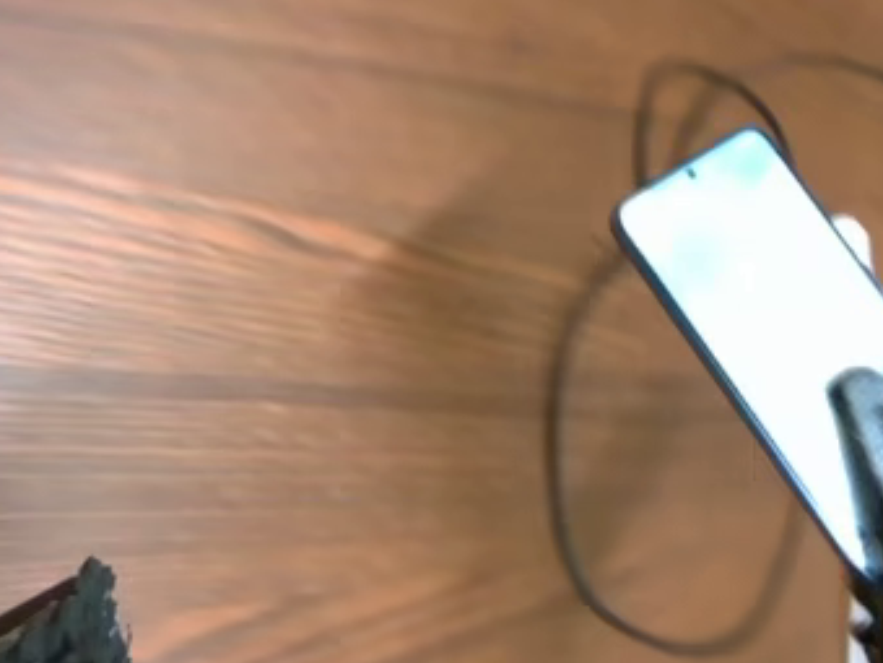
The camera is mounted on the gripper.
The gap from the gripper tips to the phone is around 23.6 centimetres.
